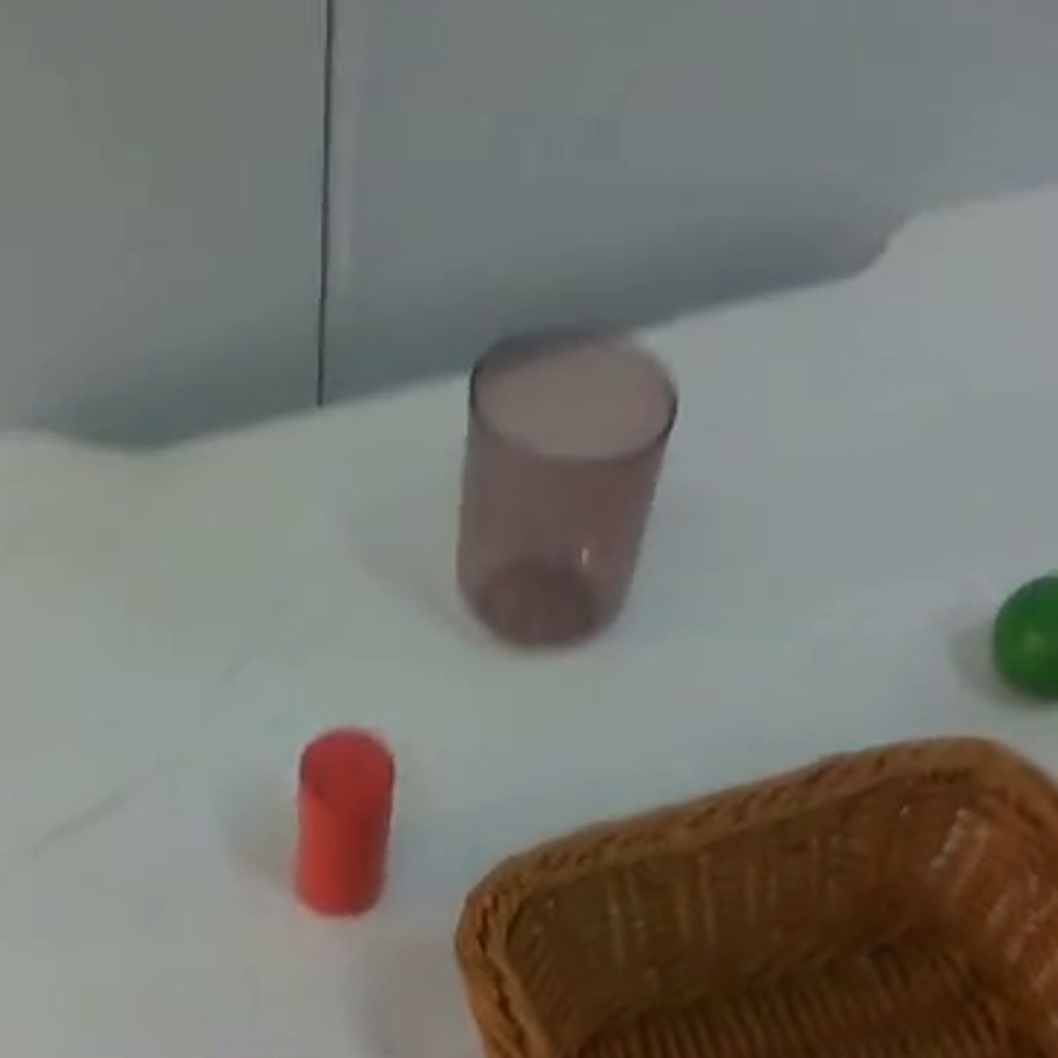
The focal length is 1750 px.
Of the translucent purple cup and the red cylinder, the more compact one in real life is the red cylinder.
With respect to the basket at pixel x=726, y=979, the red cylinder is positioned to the left in the frame.
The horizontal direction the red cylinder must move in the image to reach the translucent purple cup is right.
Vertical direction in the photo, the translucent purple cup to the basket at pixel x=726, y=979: down.
